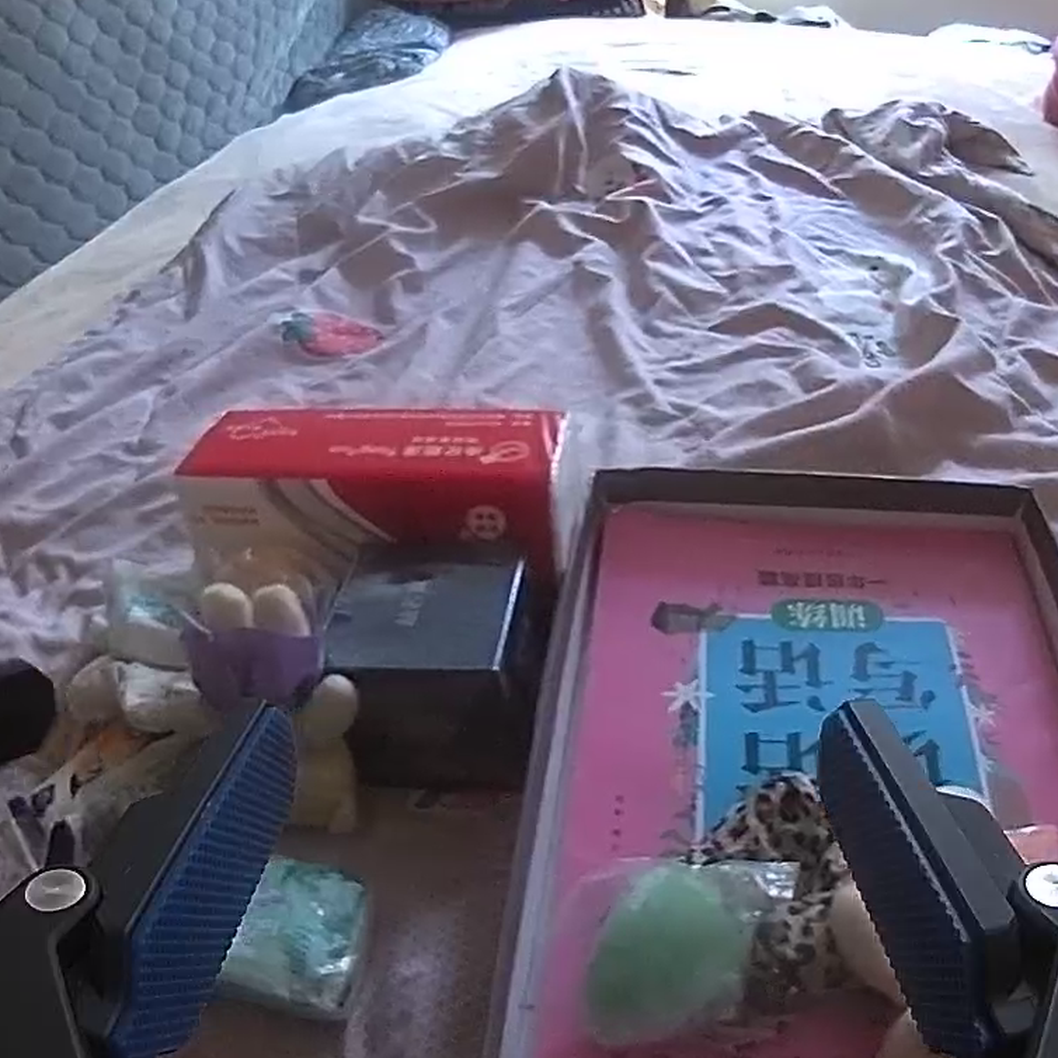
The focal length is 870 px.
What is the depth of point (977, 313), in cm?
58.9
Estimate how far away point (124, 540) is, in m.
0.45
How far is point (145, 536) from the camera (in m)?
0.45
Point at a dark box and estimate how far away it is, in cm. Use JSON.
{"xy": [437, 633], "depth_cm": 31.2}
